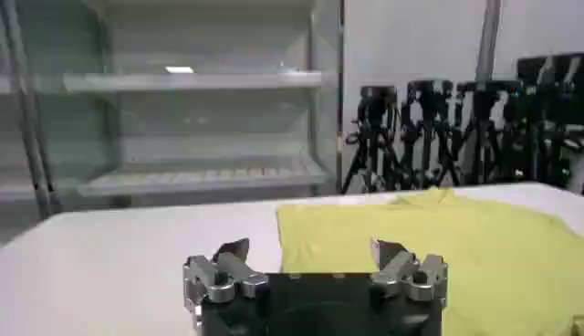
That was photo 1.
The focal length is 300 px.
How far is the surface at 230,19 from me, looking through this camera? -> 4.6 ft
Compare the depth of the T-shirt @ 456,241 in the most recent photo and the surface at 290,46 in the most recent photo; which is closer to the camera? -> the T-shirt @ 456,241 in the most recent photo
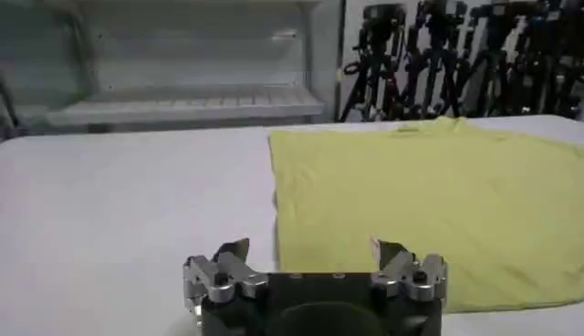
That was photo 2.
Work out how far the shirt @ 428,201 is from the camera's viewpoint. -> 1.2 ft
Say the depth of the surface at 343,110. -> 4.8 ft
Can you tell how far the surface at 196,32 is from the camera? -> 4.1 ft
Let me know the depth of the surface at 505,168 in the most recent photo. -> 1.5 ft
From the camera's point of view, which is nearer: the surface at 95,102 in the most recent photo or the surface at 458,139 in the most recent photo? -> the surface at 458,139 in the most recent photo
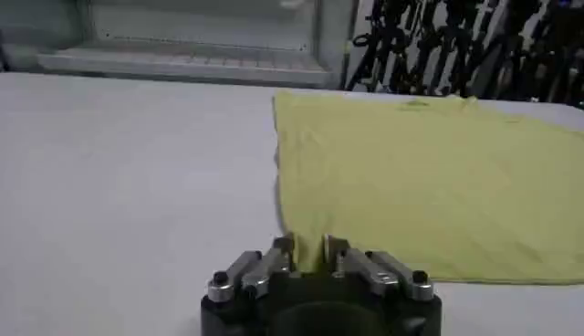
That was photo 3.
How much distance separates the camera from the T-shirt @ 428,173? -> 1.1 ft
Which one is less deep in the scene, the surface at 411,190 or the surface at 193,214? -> the surface at 193,214
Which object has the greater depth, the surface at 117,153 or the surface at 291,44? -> the surface at 291,44
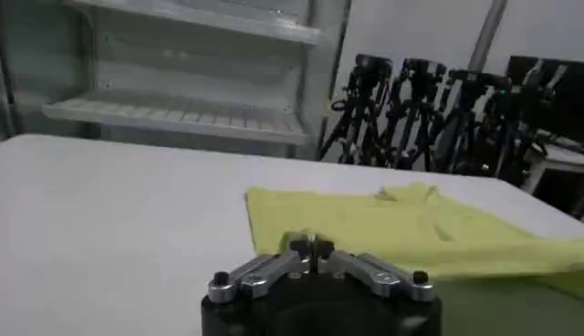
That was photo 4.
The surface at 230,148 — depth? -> 4.9 ft
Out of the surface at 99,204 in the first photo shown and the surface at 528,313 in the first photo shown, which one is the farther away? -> the surface at 99,204 in the first photo shown
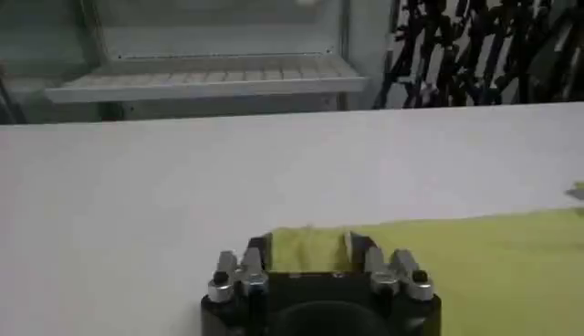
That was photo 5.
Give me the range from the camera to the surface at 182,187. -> 0.9 ft
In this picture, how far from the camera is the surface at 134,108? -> 3.9 ft
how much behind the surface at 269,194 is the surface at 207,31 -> 2.8 ft
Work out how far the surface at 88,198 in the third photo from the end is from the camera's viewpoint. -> 0.8 ft
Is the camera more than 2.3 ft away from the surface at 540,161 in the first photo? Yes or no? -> yes
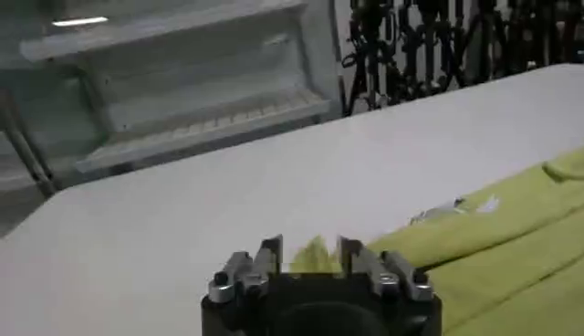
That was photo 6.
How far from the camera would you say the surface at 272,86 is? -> 4.6 ft
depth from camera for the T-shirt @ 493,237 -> 0.9 ft
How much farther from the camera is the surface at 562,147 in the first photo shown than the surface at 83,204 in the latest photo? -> 2.6 ft
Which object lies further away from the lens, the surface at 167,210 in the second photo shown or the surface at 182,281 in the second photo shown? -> the surface at 167,210 in the second photo shown
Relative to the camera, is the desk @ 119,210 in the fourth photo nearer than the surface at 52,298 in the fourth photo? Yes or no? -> no
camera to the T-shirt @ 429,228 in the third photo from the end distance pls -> 1.7 ft
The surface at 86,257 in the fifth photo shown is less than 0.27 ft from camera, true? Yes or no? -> no
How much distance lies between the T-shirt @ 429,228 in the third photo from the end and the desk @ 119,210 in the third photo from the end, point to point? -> 1.6 ft
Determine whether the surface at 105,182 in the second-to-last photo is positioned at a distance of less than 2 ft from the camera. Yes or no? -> yes
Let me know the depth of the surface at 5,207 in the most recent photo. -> 4.3 ft
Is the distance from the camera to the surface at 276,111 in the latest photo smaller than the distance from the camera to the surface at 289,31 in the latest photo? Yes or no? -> yes
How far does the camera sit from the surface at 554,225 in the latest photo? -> 0.9 ft
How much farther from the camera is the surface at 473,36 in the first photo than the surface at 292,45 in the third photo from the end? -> 1.2 ft
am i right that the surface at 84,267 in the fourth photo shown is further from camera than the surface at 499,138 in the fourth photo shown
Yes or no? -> no
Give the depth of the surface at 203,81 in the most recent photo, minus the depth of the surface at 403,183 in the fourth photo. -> 2.1 ft
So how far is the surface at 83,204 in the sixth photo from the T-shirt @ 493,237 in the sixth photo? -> 2.0 ft
